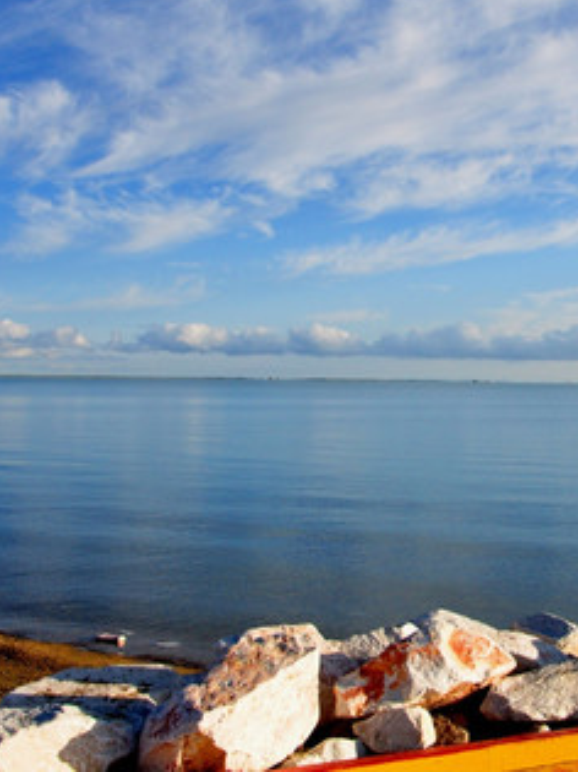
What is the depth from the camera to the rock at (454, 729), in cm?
605.5
